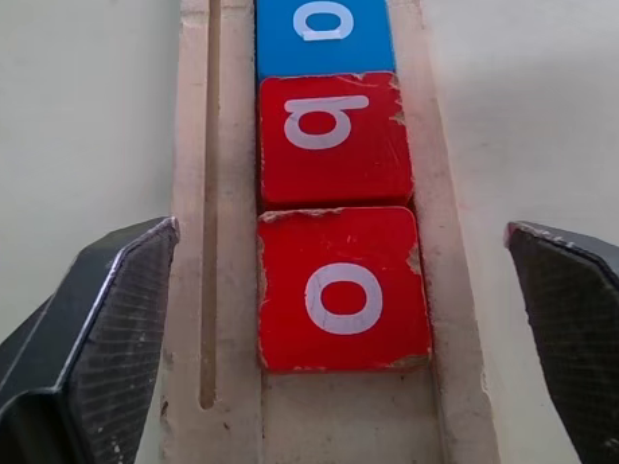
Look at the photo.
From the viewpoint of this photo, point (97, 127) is 5.0 in away.
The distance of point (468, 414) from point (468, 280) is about 1.0 in.
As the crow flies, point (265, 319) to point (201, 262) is 0.8 in.
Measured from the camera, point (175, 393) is 4.0 in away.
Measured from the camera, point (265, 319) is 3.9 in away.
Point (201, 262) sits 4.4 in from the camera.
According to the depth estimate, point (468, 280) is 4.4 in from the camera.
